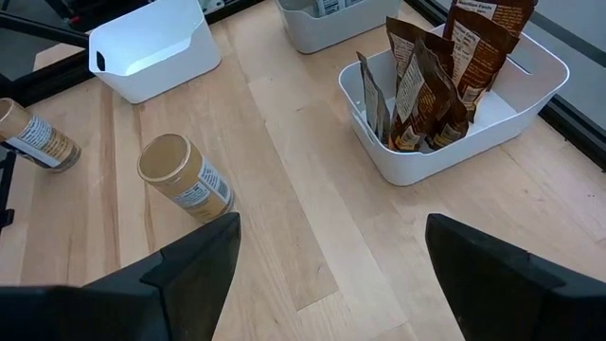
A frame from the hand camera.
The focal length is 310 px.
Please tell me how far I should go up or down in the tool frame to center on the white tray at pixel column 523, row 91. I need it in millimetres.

21 mm up.

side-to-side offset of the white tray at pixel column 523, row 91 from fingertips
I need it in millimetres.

235 mm right.

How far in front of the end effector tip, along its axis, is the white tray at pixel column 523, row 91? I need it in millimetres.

257 mm.

